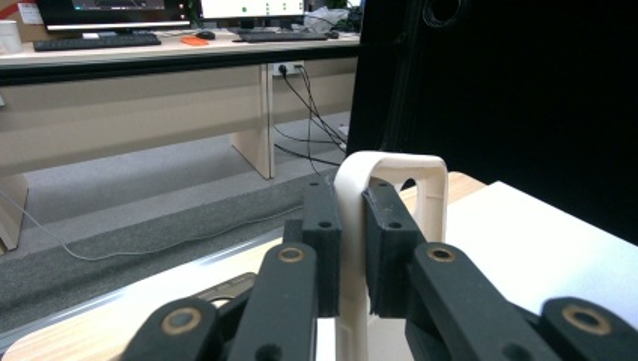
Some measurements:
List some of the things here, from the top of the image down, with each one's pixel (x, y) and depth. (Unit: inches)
1. black computer mouse: [206, 35], 60.6 in
2. black keyboard: [250, 38], 61.7 in
3. black keyboard: [145, 39], 56.0 in
4. orange object: [193, 41], 56.7 in
5. white power outlet: [291, 68], 63.3 in

